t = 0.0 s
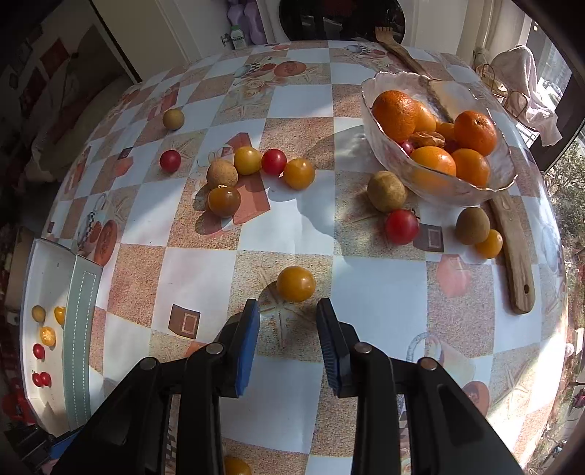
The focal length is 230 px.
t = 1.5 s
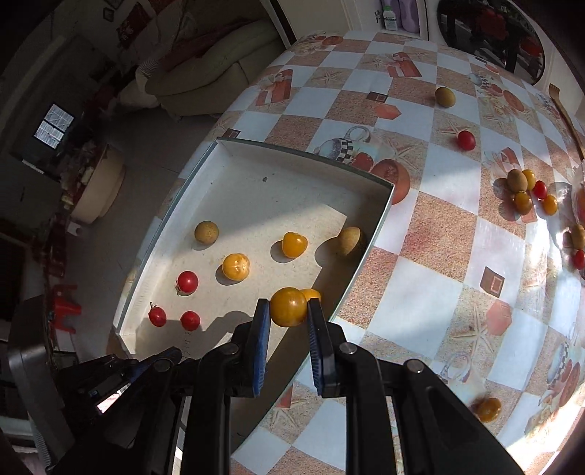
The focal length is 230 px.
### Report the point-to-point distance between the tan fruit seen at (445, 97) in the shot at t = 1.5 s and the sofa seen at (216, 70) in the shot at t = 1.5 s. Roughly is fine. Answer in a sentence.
distance from the tan fruit seen at (445, 97) in the shot at t = 1.5 s to the sofa seen at (216, 70) in the shot at t = 1.5 s is roughly 94 cm

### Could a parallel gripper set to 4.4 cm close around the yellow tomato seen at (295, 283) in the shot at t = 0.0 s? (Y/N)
Y

